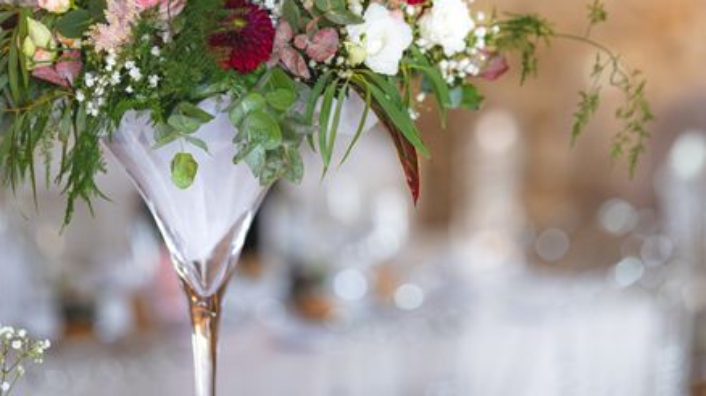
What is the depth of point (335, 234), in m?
4.573
